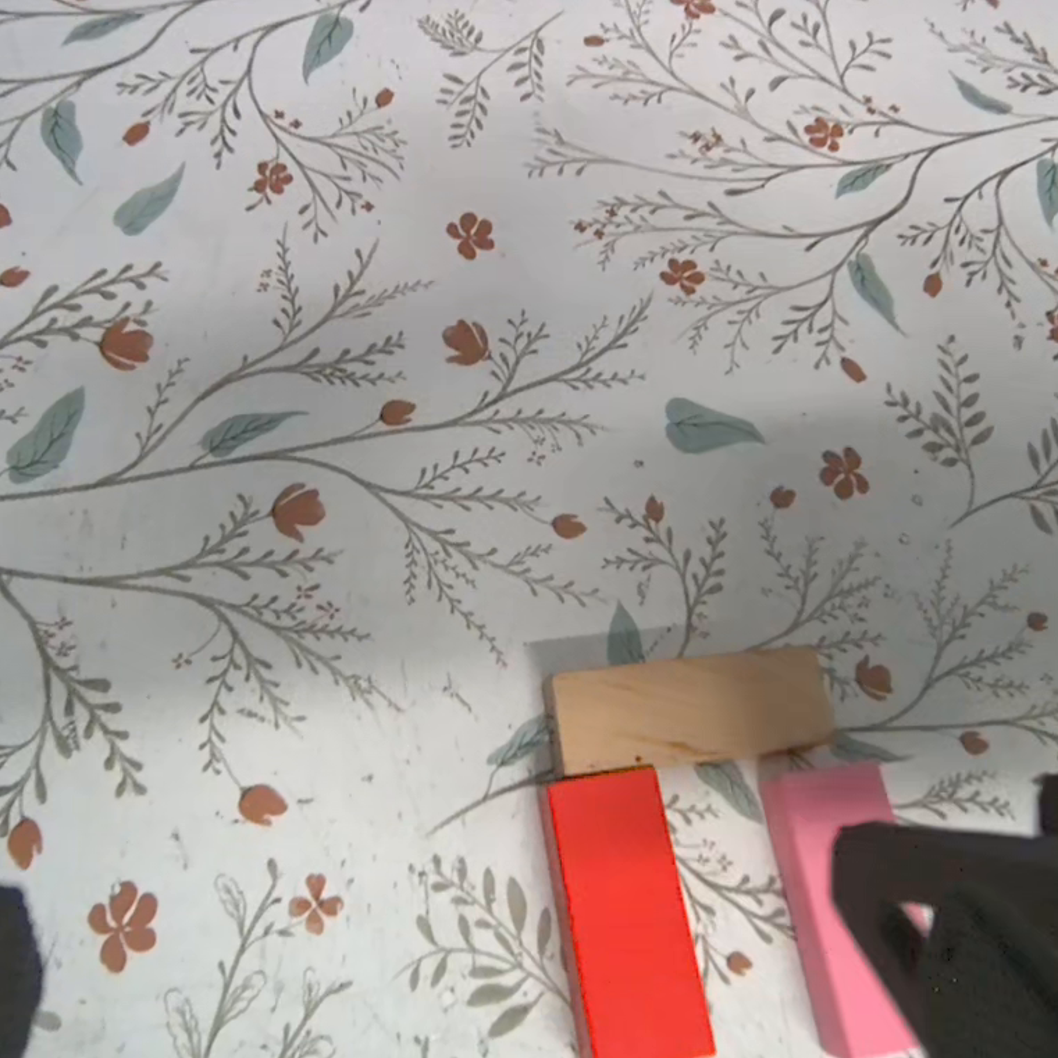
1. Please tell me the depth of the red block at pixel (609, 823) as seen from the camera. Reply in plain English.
In camera coordinates, the red block at pixel (609, 823) has a depth of 23.3 cm.
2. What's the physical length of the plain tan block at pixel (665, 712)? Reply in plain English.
Lengthwise, the plain tan block at pixel (665, 712) comes in at around 7.5 cm.
